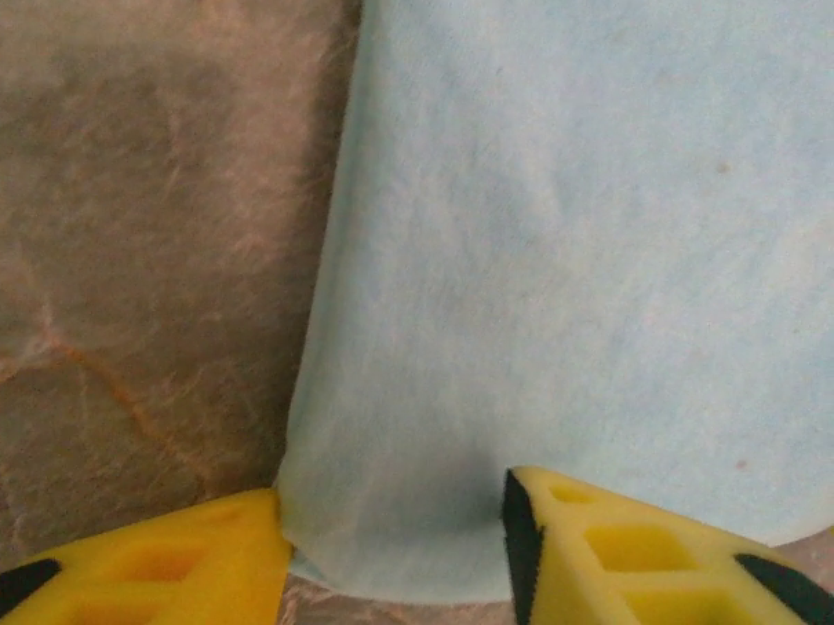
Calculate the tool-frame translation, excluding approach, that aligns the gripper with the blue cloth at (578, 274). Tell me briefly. Move 3.7 cm right and 2.8 cm up.
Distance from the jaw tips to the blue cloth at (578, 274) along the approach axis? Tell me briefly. 3.2 cm forward.
